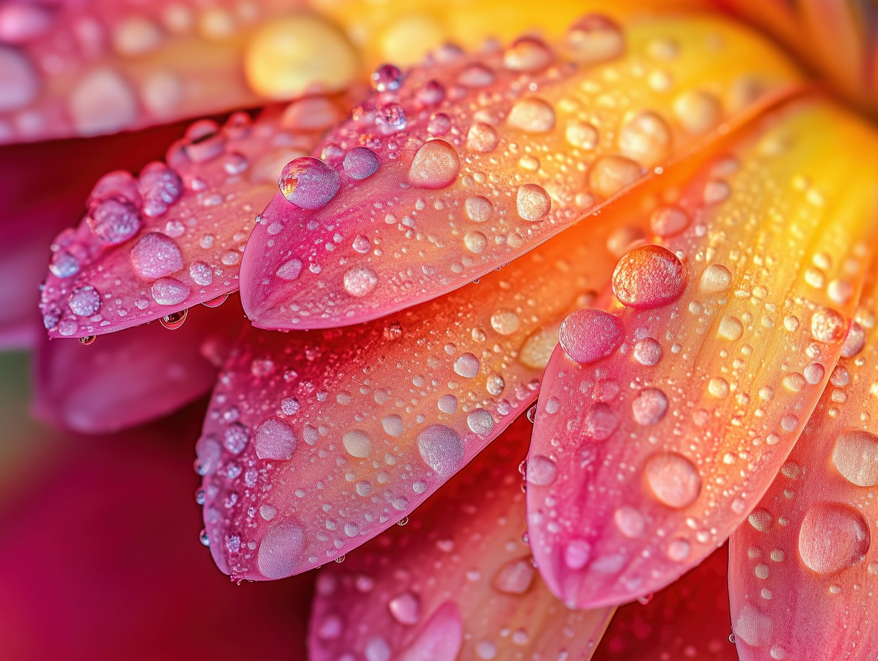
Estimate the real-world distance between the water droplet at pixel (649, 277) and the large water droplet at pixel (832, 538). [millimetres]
Somewhere around 15 mm.
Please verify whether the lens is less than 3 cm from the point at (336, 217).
no
